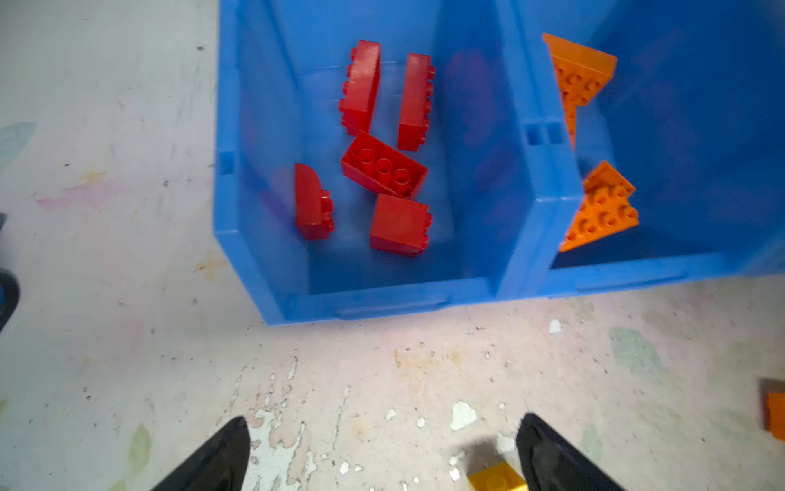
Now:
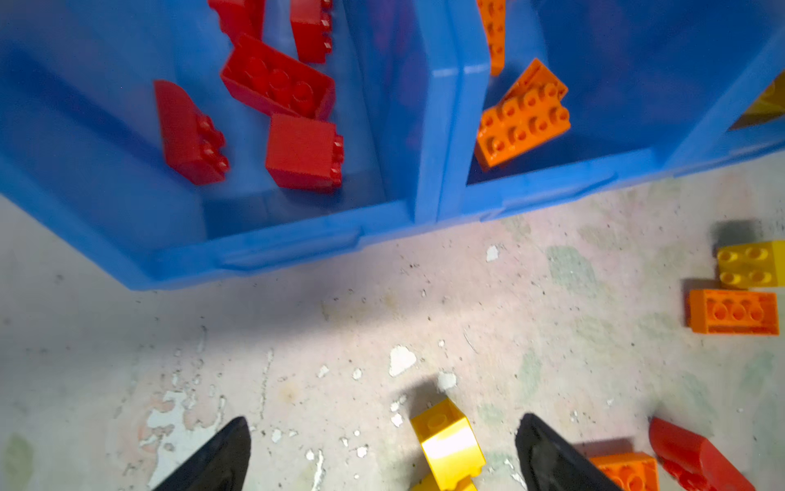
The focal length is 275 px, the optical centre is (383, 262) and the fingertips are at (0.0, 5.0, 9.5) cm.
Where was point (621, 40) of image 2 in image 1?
[690, 156]
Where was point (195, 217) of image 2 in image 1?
[305, 266]
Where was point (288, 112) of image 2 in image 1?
[389, 192]
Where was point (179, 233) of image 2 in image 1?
[298, 280]
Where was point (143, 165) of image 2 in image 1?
[282, 224]
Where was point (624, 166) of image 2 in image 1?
[693, 267]
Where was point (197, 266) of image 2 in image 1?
[317, 313]
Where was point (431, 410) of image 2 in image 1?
[489, 471]
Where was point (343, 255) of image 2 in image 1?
[420, 313]
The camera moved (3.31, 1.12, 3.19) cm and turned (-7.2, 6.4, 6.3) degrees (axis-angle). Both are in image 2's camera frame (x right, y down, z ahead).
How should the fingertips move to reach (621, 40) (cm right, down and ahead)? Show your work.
In image 1: (690, 156)
Lens distortion: small, but non-square pixels can throw off triangulation
Depth ≈ 16.7 cm
Right of the camera ≈ 14.4 cm
Down from the camera ≈ -12.6 cm
From the fingertips = (right, down, depth) − fingertips = (14.4, -12.6, 16.7) − (0.0, 5.0, 9.5) = (14.4, -17.6, 7.2) cm
If I closed now, would that point be between the fingertips? no
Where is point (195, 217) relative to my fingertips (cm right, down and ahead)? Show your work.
In image 1: (305, 266)
Lens distortion: small
Without the rotation = (305, 266) rotated by (7.2, -6.4, -6.3) degrees = (269, 242)
Disparity in x = 269 − 195 = 74 px
Pixels from centre = 269 − 383 = -114 px
Depth = (focal length × move right − pixels from centre × move ahead) / disparity = (275 × 3.31 − (-114) × 3.19) / 74 = (910.25 − (-363.66)) / 74 = 1273.91 / 74 = 17.2 cm
Right of the camera = (x − centre x) × depth / focal length = (195 − 383) × 17.2 / 275 = -11.8 cm
Down from the camera = (y − centre y) × depth / focal length = (217 − 262) × 17.2 / 275 = -2.8 cm
From the fingertips = (right, down, depth) − fingertips = (-11.8, -2.8, 17.2) − (0.0, 5.0, 9.5) = (-11.8, -7.8, 7.7) cm
If I closed now, would that point be between the fingertips? no
